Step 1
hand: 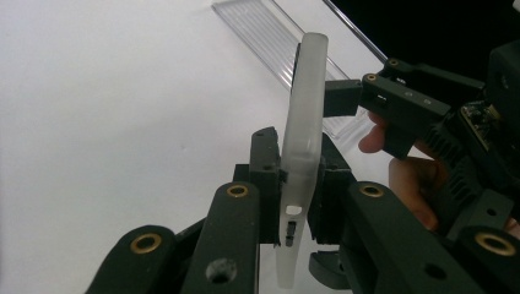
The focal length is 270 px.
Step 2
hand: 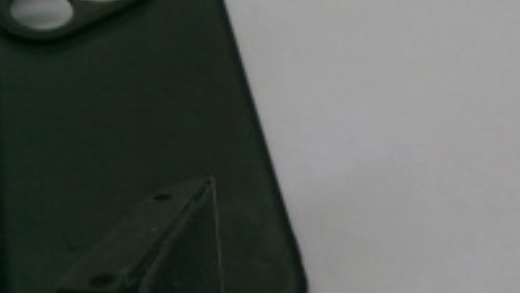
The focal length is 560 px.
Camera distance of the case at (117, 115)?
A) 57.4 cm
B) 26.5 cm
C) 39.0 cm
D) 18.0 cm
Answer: D
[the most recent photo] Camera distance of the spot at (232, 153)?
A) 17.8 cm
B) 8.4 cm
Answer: A
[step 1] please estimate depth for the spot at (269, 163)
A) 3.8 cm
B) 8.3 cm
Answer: B
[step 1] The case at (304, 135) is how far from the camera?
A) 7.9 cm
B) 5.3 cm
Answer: A
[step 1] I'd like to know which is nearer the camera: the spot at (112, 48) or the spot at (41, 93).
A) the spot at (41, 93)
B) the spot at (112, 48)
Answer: A
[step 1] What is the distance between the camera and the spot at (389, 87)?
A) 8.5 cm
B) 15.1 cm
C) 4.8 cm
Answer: B
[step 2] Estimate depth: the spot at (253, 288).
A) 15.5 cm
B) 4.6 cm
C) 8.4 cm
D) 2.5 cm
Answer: A
